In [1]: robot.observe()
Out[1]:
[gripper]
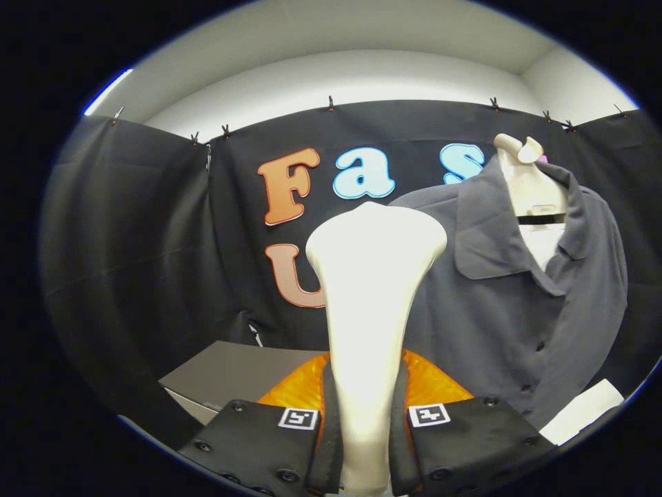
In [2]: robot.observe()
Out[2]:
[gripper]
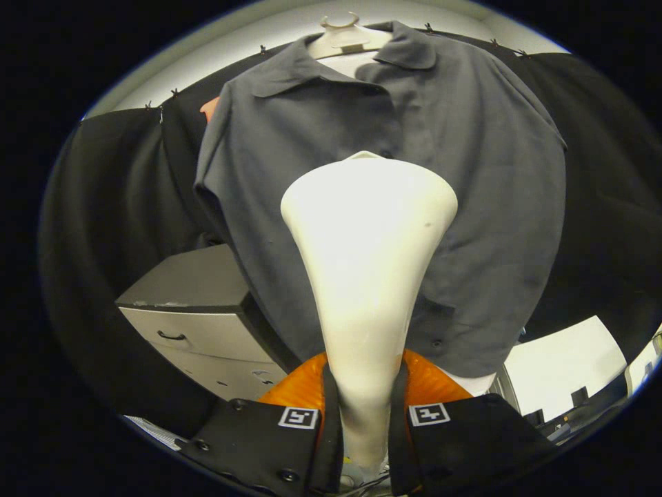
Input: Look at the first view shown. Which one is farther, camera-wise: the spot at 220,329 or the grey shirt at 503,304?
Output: The more distant is the spot at 220,329.
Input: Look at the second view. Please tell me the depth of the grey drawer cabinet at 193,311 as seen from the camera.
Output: The grey drawer cabinet at 193,311 sits about 32.7 cm away.
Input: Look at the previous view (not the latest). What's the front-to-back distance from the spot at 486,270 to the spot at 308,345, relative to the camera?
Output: Roughly 81.8 cm.
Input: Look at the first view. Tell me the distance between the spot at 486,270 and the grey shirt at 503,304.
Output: Estimated: 5.5 cm.
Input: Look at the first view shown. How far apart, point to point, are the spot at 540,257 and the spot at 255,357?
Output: Around 68.4 cm, point to point.
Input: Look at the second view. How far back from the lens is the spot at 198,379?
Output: That's 54.4 cm.
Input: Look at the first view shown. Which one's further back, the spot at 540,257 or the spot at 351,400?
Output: The spot at 540,257 is the farther one.
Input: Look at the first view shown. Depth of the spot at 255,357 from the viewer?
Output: The depth is 54.3 cm.
